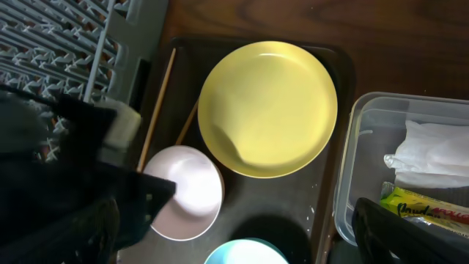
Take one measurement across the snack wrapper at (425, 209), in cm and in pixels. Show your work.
Real span ≈ 2.5 cm
Edges: (423, 219), (430, 197)
Apparent span = √((430 - 423)² + (219 - 197)²) = 23 px
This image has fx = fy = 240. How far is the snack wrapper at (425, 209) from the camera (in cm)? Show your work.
Depth = focal length · real span / apparent span = 240 · 2.5 / 23 = 26.1 cm
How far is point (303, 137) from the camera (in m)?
0.316
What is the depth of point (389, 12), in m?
0.310
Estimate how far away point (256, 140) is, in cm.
33.3
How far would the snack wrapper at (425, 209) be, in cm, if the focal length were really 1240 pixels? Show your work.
Depth = focal length · real span / apparent span = 1240 · 2.5 / 23 = 134.8 cm
